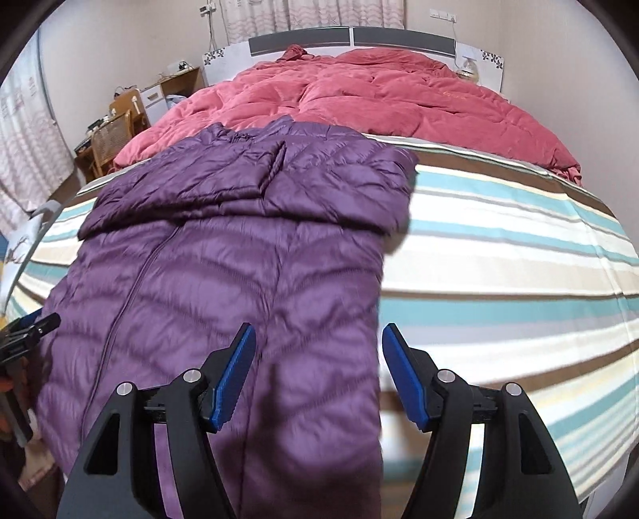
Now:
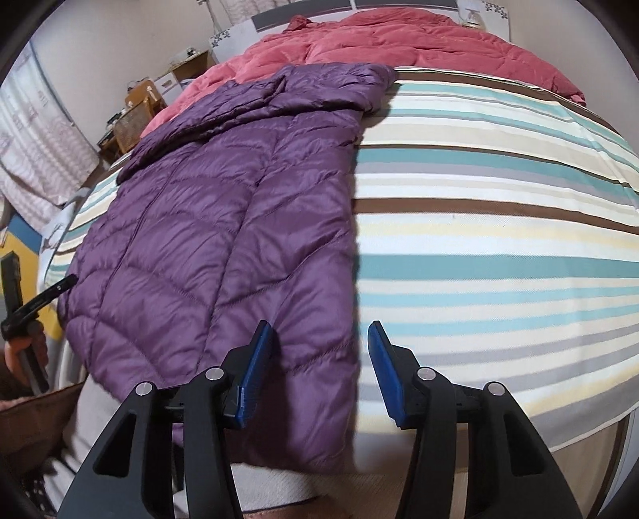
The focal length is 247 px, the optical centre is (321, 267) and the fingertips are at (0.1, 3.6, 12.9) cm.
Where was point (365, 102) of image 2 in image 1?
[391, 224]
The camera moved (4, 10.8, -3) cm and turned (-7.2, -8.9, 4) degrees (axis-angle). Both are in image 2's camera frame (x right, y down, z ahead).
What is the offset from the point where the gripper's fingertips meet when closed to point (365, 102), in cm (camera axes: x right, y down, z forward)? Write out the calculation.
Same point in image 1: (391, 224)
Lens distortion: too large to triangulate
Depth by eye ≈ 21.4 cm
Right of the camera ≈ 4.6 cm
Down from the camera ≈ -17.3 cm
Offset = (right, down, depth) - fingertips = (4.6, -17.3, 21.4) - (0.1, 3.6, 12.9) = (4.5, -20.9, 8.5) cm
Would the fingertips close on that exact spot? no
